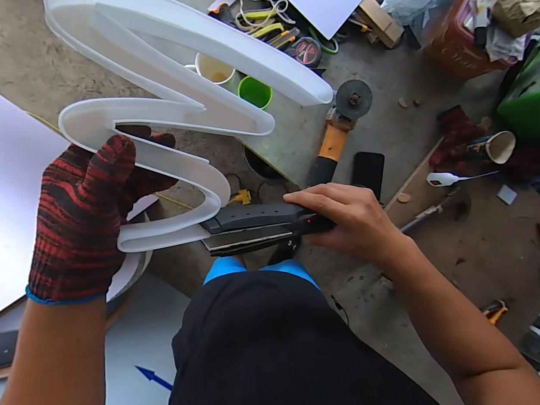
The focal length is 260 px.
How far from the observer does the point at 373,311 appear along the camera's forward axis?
5.259 feet

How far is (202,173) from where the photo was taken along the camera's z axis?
0.961 feet

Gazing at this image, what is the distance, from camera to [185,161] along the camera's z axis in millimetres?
282

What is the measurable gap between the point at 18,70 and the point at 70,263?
63.54 inches

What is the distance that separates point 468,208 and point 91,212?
2.879ft

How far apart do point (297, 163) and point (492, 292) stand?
704 mm

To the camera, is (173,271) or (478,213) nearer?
(478,213)

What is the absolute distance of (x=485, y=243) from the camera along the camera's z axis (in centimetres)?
78.1

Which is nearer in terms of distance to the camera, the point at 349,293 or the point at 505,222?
the point at 505,222

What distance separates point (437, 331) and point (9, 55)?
6.212 feet

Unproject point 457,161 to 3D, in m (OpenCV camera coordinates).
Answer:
(0.492, -0.109, 0.695)

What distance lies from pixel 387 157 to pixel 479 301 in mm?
521

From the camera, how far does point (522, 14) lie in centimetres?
55.6

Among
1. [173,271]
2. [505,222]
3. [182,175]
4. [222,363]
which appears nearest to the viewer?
[182,175]

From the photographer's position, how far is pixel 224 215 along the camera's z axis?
0.911 feet

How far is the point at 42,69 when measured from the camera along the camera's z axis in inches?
49.39

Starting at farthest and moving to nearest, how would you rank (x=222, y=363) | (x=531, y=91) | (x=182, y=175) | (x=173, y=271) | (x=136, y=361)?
(x=173, y=271) → (x=136, y=361) → (x=531, y=91) → (x=222, y=363) → (x=182, y=175)

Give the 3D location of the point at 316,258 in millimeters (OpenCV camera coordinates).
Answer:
(270, 321, 1515)

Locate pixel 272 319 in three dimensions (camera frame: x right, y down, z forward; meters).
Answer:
(0.003, 0.173, 0.390)

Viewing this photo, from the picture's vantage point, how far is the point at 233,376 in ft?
0.996

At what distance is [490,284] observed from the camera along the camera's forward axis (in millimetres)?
793

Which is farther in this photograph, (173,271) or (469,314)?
(173,271)

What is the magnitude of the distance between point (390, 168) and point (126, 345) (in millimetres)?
1015
